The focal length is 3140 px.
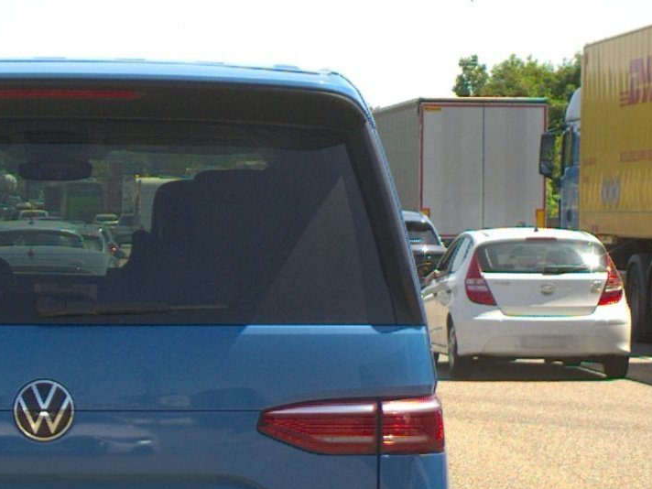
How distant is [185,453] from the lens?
6.67m

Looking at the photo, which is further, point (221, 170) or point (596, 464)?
point (596, 464)

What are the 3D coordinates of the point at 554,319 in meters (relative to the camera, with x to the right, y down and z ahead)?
(2.20, 0.71, 30.48)

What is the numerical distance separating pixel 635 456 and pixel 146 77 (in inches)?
538

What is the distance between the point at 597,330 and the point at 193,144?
2386 cm

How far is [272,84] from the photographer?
7385mm

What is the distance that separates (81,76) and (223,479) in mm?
1157

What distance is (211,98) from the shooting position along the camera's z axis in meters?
6.69

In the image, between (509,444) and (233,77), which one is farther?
(509,444)

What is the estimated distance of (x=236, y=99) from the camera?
675 cm

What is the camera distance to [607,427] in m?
23.6

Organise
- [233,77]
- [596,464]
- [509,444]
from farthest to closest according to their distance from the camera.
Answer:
[509,444]
[596,464]
[233,77]

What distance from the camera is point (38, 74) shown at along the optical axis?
7172 mm

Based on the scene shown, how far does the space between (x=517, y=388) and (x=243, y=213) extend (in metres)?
22.2

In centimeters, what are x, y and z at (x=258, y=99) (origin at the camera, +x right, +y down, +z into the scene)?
(-14, -31, 675)

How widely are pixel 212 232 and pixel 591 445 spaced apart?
15017 millimetres

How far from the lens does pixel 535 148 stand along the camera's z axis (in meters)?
63.0

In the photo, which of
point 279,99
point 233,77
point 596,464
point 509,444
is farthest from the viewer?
point 509,444

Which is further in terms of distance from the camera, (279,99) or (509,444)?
(509,444)

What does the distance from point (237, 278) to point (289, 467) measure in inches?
17.1

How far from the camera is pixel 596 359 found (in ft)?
102

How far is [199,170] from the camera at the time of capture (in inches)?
267

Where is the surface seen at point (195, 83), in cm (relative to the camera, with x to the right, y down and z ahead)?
(-29, -36, 703)
